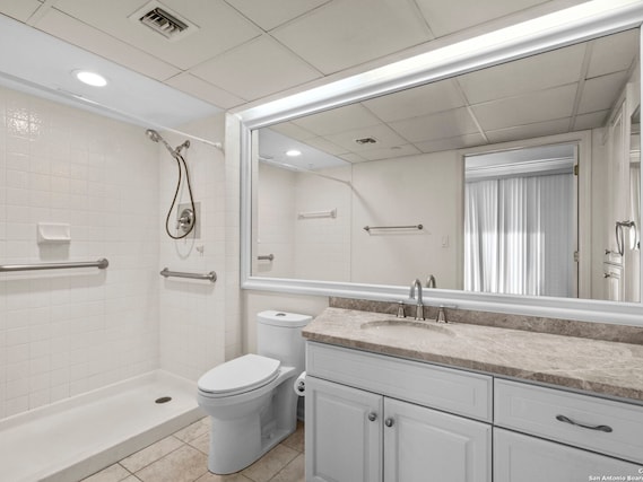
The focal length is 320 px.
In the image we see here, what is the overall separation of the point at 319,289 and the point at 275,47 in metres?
1.38

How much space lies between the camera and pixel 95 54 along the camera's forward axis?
5.52 ft

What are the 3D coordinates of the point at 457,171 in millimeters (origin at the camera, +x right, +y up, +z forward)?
(736, 380, 1737)

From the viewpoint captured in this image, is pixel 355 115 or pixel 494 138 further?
pixel 355 115

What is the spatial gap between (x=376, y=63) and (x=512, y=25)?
2.05 feet

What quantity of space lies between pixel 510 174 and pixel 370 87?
0.92 metres

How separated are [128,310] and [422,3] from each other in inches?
112

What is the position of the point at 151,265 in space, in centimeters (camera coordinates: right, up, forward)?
(-147, -21, 281)

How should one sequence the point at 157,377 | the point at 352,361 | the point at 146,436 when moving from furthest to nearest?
the point at 157,377 > the point at 146,436 > the point at 352,361

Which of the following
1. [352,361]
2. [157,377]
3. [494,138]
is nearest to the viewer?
[352,361]

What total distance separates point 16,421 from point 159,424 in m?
0.91

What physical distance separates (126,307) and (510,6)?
3096mm

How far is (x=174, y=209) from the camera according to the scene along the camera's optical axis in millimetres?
2727

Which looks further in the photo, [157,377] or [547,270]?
[157,377]

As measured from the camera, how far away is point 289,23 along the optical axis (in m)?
1.41

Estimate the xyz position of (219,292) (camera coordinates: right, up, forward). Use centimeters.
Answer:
(-76, -39, 241)

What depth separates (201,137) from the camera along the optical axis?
2.58 m

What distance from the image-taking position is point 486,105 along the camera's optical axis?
5.41 ft

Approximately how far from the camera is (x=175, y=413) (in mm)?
2154

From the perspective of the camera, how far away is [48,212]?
7.27 feet

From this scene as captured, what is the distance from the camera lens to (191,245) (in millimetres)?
2610

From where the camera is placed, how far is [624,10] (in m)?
1.26

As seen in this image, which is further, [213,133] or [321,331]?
[213,133]
